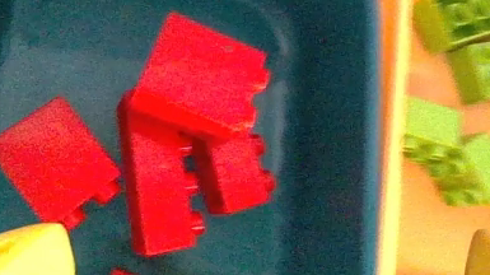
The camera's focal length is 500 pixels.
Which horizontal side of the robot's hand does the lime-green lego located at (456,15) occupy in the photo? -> Right.
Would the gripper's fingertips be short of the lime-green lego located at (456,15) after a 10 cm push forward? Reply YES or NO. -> YES.
